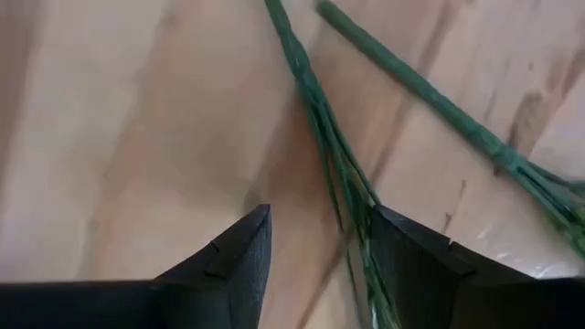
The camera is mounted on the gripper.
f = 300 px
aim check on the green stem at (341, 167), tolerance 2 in Yes
